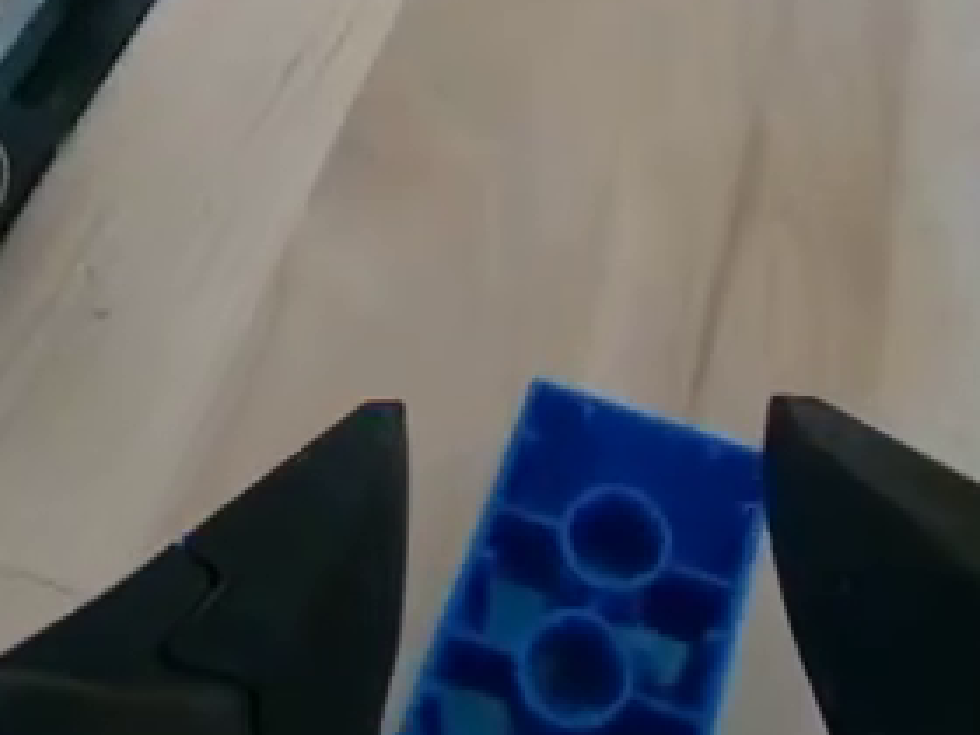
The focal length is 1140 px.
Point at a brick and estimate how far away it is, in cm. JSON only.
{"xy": [582, 621], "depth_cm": 12.7}
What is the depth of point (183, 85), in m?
0.200
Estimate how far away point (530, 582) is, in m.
0.133
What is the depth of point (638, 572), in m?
0.133
